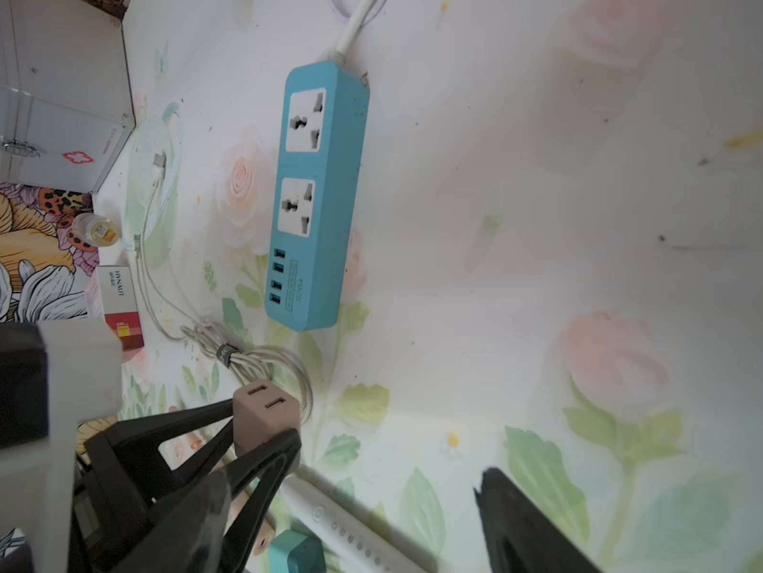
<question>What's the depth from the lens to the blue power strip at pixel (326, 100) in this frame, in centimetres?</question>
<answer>19.7 cm</answer>
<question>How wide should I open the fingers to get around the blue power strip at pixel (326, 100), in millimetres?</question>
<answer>57 mm</answer>
